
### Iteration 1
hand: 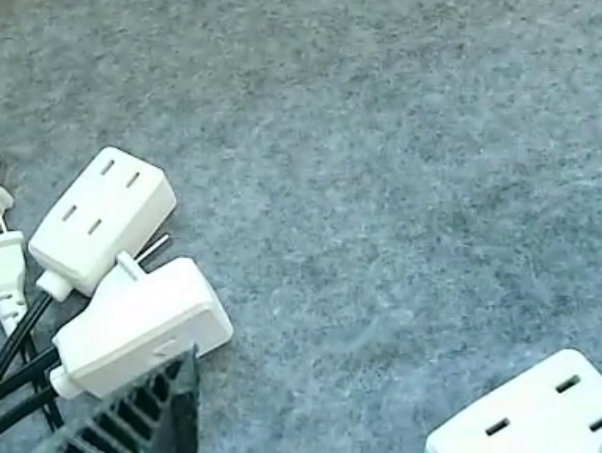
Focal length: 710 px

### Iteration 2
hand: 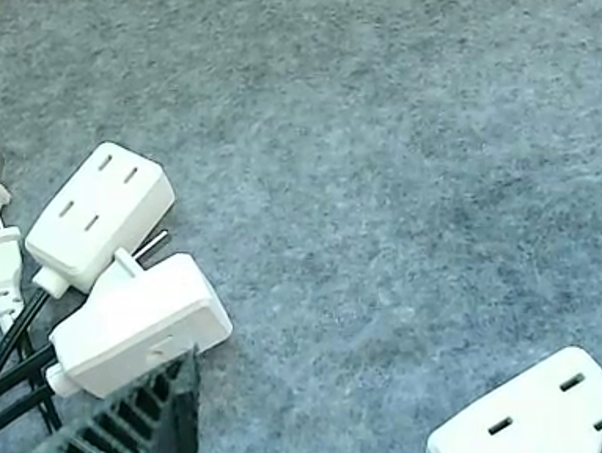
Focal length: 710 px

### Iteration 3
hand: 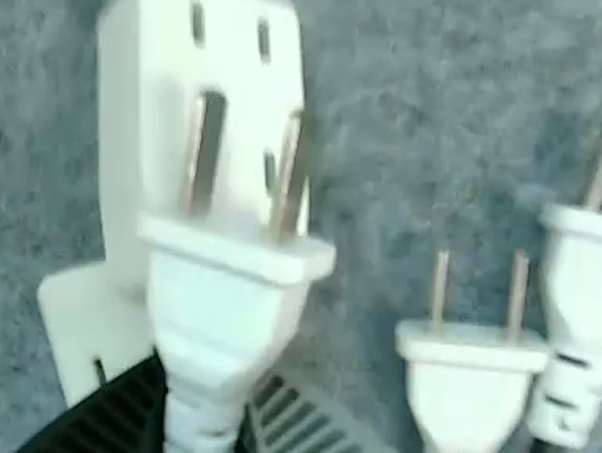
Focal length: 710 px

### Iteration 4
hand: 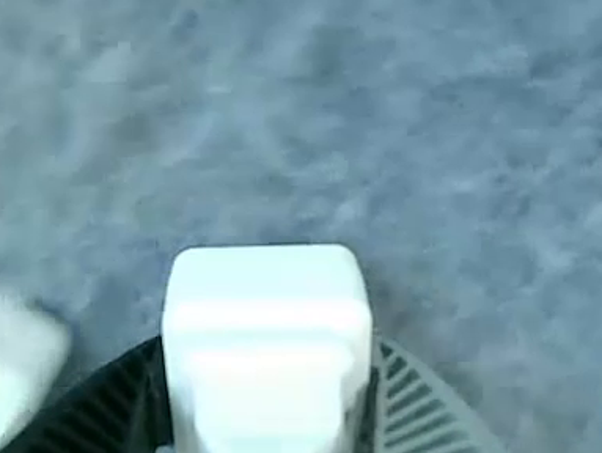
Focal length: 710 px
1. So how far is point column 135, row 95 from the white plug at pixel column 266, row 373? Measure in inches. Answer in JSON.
{"answer_in": 2.0}
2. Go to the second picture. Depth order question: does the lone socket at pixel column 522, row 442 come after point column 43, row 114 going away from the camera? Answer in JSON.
{"answer": false}
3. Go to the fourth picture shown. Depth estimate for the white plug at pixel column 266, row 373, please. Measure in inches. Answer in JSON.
{"answer_in": 4.2}
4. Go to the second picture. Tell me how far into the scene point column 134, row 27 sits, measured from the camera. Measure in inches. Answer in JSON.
{"answer_in": 13.3}
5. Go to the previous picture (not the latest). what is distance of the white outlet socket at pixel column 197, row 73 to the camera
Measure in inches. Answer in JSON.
{"answer_in": 4.6}
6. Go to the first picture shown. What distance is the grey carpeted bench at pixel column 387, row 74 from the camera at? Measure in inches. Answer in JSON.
{"answer_in": 12.4}
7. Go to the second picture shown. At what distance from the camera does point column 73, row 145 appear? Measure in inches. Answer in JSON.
{"answer_in": 11.8}
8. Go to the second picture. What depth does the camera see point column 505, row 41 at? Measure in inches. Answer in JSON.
{"answer_in": 12.5}
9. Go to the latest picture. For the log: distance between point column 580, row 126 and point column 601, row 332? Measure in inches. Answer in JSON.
{"answer_in": 1.4}
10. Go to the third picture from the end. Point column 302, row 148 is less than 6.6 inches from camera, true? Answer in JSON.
{"answer": false}
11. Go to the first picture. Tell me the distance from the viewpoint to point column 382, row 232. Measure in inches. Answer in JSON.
{"answer_in": 10.6}
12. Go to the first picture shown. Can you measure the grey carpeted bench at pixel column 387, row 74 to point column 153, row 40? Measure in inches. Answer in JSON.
{"answer_in": 4.3}
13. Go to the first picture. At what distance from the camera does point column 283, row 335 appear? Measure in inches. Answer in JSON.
{"answer_in": 9.8}
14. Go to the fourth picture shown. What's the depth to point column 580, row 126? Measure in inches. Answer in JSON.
{"answer_in": 4.7}
